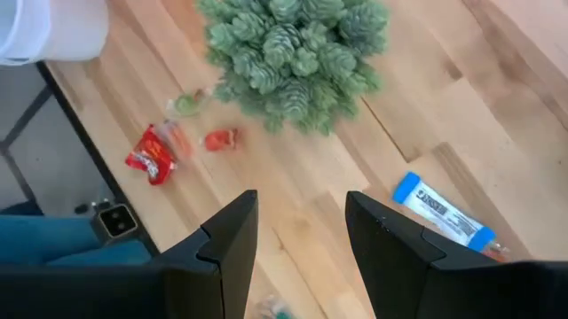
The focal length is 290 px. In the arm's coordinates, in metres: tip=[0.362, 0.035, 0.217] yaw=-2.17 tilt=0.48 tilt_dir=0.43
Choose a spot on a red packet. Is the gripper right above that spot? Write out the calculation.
Red packet: pixel (151, 158)
Where the gripper would land: (377, 153)
Error right in the picture ≈ -0.289 m
Error up in the picture ≈ -0.015 m
Picture right, in the arm's axes = (cos(yaw), sin(yaw)) = (cos(-2.17), sin(-2.17)) = (-0.564, -0.826)
Picture up, in the arm's axes = (-sin(yaw), cos(yaw)) = (0.826, -0.564)
Move = error right * picture right + error up * picture up = -0.289 * (-0.564, -0.826) + (-0.015) * (0.826, -0.564) = (0.151, 0.247) m
Target = tip + move = (0.362, 0.035) + (0.151, 0.247) = (0.513, 0.282) m
Distance to move = sqrt(0.151^2 + 0.247^2) = 0.289 m
Lined up (within 0.02 m)? 0.289 >= 0.02, so no
